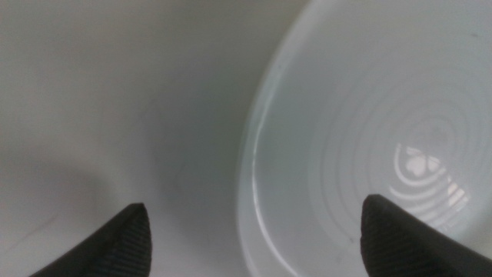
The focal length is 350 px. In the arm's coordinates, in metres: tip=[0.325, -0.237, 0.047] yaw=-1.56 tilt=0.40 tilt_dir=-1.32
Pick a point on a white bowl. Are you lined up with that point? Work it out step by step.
White bowl: pixel (369, 115)
Where the gripper would land: (237, 206)
Error right in the image ≈ 0.059 m
Error up in the image ≈ 0.030 m
Image right, in the arm's axes = (cos(yaw), sin(yaw)) = (cos(-1.56), sin(-1.56)) = (0.011, -1.000)
Image up, in the arm's axes = (-sin(yaw), cos(yaw)) = (1.000, 0.011)
Move = error right × image right + error up × image up = 0.059 × (0.011, -1.000) + 0.030 × (1.000, 0.011) = (0.031, -0.059) m
Target = tip + move = (0.325, -0.237) + (0.031, -0.059) = (0.356, -0.296) m
Length of the move = √(0.031² + (-0.059)²) = 0.067 m
Lined up (within 0.02 m)? 0.067 ≥ 0.02, so no
